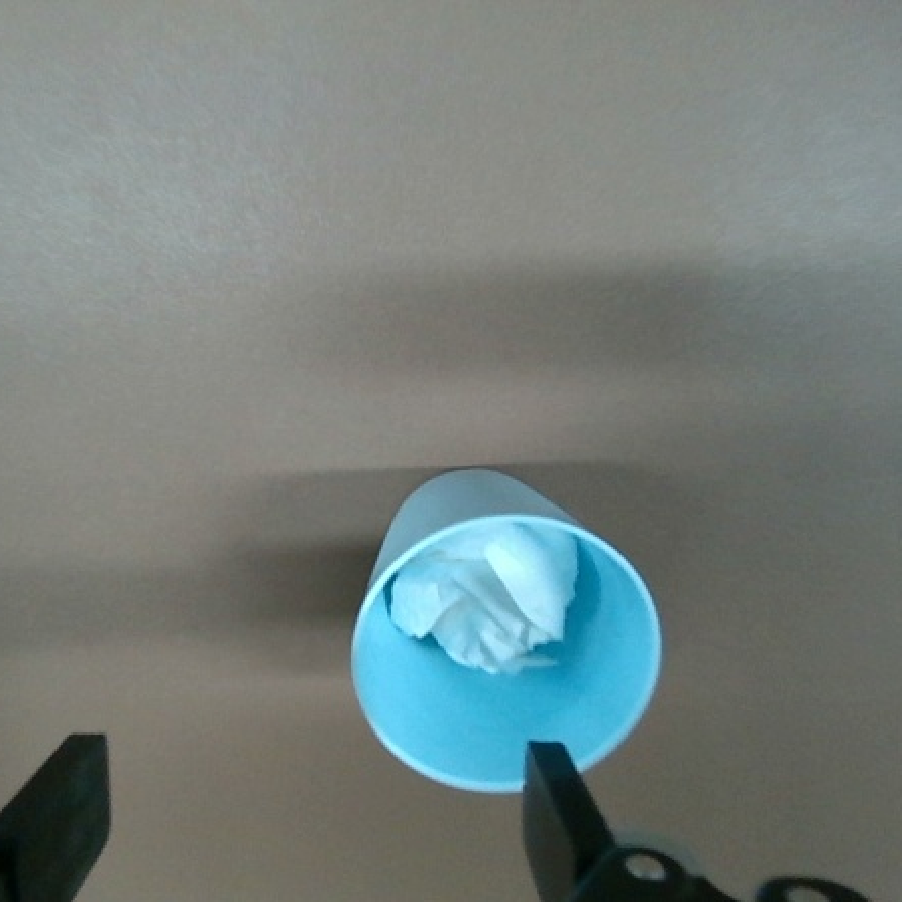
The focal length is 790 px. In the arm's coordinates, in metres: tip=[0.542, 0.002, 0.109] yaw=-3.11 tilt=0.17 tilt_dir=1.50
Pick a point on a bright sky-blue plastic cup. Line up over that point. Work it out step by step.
Bright sky-blue plastic cup: pixel (455, 721)
Spot straight below the gripper: (341, 585)
Error right in the picture ≈ 0.035 m
Error up in the picture ≈ -0.022 m
Picture right, in the arm's axes = (cos(yaw), sin(yaw)) = (cos(-3.11), sin(-3.11)) = (-1.000, -0.032)
Picture up, in the arm's axes = (-sin(yaw), cos(yaw)) = (0.032, -1.000)
Move = error right × picture right + error up × picture up = 0.035 × (-1.000, -0.032) + (-0.022) × (0.032, -1.000) = (-0.036, 0.021) m
Goal = tip + move = (0.542, 0.002) + (-0.036, 0.021) = (0.506, 0.023) m
Length of the move = √((-0.036)² + 0.021²) = 0.042 m
Lined up to begin with (within 0.02 m)? 0.042 ≥ 0.02, so no
